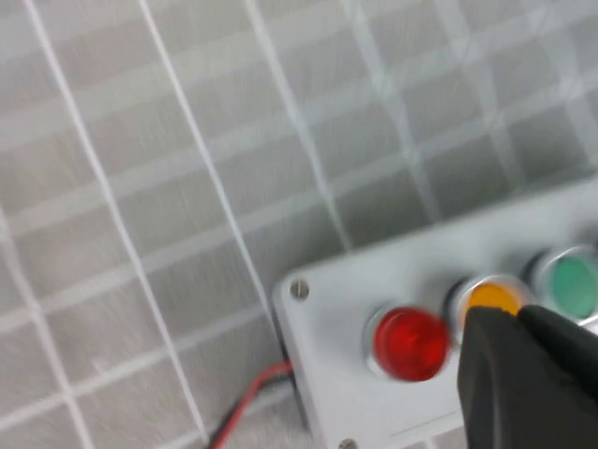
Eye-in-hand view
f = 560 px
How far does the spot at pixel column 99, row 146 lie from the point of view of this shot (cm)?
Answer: 28.0
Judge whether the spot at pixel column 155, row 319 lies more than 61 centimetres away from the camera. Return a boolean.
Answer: false
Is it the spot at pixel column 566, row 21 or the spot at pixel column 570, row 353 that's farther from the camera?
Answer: spot at pixel column 566, row 21
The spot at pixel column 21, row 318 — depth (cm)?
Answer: 26.6
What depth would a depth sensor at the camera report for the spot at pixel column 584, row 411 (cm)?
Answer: 7.8
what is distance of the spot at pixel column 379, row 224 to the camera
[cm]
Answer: 28.9
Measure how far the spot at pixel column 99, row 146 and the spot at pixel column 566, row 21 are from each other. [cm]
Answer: 26.2
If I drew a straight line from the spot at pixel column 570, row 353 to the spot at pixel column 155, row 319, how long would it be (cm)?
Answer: 21.0
